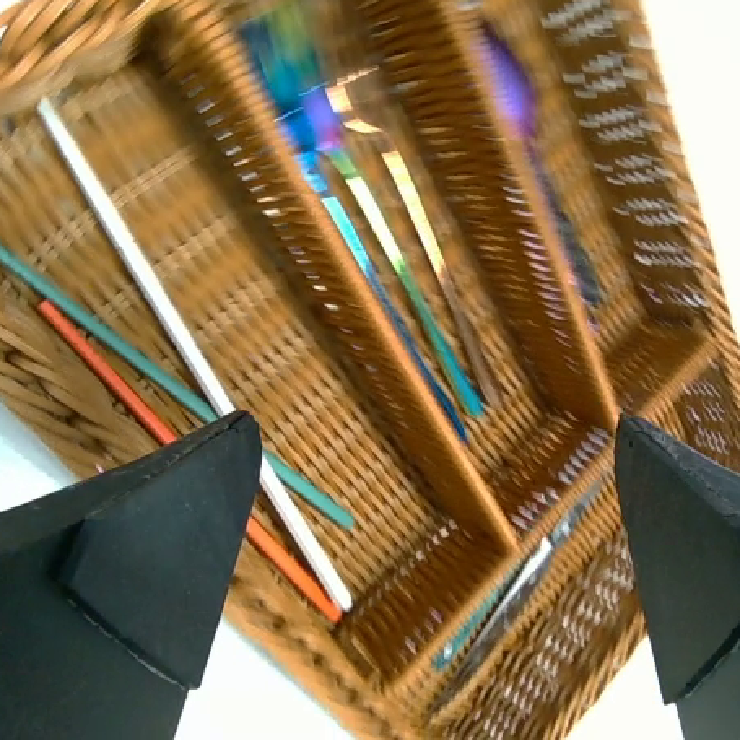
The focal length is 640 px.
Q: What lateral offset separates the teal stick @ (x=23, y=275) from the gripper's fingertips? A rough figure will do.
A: Left: 0.14 metres
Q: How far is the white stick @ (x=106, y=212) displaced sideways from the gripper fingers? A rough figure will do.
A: Left: 0.12 metres
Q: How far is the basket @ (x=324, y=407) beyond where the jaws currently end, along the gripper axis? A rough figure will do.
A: 0.08 metres
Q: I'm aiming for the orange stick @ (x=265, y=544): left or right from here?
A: Left
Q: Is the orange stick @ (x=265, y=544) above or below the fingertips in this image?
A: Below
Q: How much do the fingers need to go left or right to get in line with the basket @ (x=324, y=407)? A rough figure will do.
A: Left: 0.06 metres
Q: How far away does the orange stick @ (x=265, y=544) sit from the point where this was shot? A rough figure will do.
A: 0.27 metres
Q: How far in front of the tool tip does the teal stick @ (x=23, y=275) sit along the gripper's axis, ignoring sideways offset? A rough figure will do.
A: 0.07 metres
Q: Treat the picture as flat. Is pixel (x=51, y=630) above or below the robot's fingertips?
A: Below
